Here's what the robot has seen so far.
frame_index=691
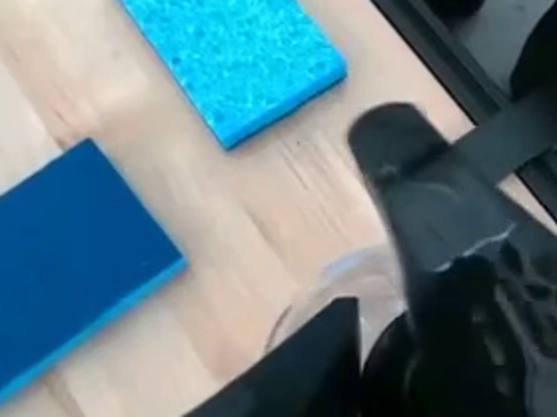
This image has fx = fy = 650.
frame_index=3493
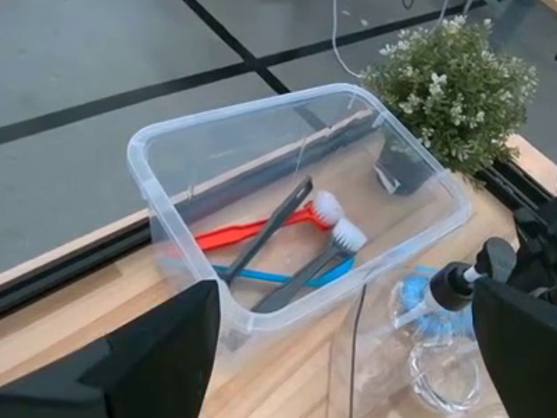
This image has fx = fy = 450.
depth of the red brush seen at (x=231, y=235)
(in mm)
474
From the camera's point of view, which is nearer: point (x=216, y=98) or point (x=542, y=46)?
point (x=216, y=98)
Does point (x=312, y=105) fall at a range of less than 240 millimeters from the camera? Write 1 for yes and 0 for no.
0
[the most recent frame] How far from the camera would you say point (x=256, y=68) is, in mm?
2165
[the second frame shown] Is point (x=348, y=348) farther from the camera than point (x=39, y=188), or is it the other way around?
point (x=39, y=188)
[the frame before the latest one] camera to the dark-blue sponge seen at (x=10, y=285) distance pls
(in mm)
264
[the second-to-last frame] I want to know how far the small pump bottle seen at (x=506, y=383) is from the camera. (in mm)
60
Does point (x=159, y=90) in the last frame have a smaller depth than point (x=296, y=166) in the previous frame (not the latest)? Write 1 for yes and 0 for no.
0
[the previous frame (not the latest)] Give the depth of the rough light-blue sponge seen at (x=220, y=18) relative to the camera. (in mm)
289
